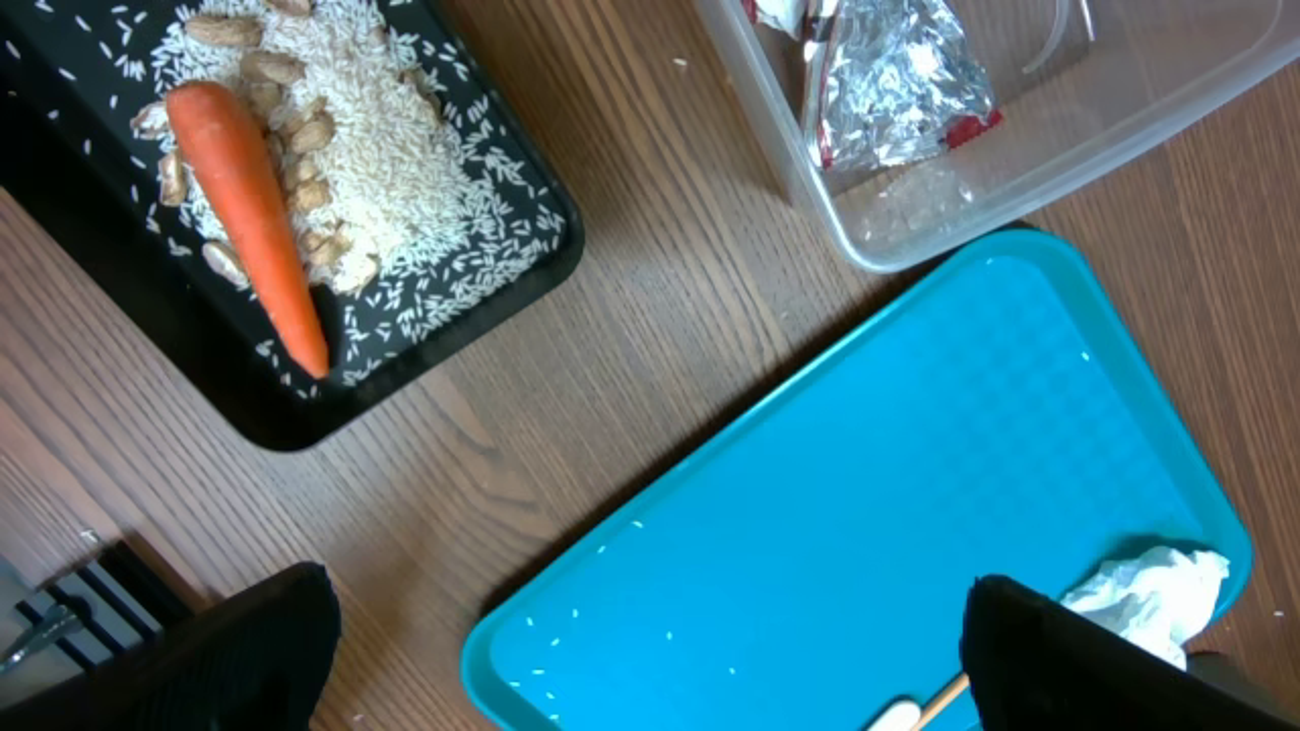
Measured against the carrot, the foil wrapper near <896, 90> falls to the right in the image.
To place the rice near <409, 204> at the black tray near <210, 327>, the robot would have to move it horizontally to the left in the image.
